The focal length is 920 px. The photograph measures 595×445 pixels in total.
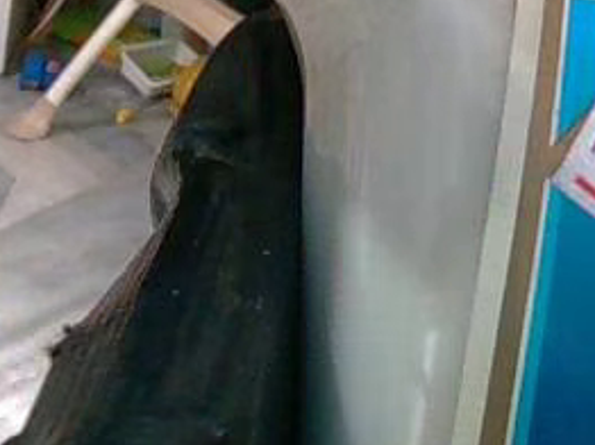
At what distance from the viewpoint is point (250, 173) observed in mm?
70

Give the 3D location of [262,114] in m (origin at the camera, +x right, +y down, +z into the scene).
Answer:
(-0.003, -0.009, 0.075)

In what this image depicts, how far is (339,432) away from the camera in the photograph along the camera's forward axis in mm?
67

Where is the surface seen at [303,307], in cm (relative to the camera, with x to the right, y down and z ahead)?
(0.1, 0.6, 7.0)

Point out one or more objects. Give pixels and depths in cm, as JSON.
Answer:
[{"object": "bottle", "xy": [459, 246], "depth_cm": 6.4}]

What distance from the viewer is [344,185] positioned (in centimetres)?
6.9

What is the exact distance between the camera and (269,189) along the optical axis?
2.75 inches

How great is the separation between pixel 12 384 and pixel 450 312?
109.4 centimetres

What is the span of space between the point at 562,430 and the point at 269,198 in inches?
1.03

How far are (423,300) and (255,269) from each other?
0.039ft

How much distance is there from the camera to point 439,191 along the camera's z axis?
65mm

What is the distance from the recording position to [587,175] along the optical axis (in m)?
0.06

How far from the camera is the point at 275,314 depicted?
6.6 centimetres

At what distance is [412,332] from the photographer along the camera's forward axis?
65 mm
